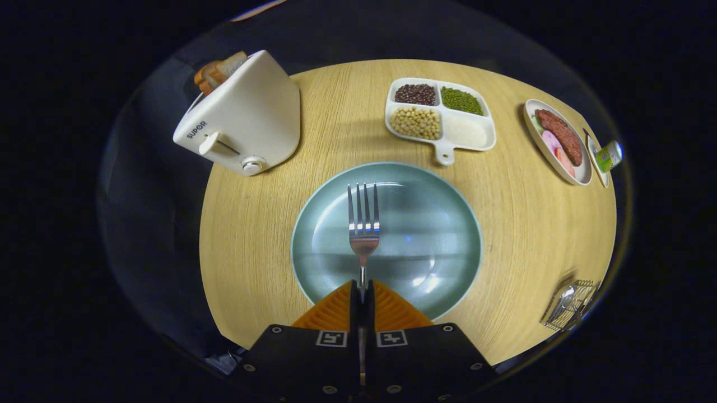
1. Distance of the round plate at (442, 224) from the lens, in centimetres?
18.8 cm
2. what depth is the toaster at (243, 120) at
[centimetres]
14.3 cm
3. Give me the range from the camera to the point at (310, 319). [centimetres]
8.1 cm
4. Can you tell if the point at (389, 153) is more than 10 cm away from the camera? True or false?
true
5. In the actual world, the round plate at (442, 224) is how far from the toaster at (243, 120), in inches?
10.0 in
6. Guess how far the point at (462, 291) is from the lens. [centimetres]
15.4 cm
